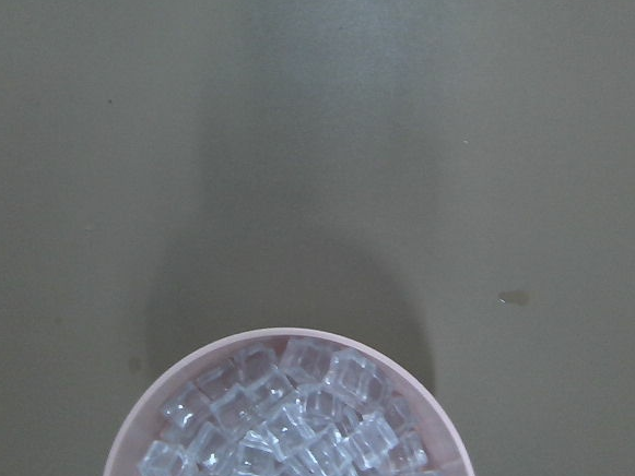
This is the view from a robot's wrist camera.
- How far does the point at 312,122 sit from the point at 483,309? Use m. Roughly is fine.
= 0.18
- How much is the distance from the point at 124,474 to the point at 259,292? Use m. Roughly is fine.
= 0.14
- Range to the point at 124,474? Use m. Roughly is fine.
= 0.29
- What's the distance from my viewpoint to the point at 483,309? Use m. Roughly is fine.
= 0.36
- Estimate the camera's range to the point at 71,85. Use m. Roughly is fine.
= 0.37
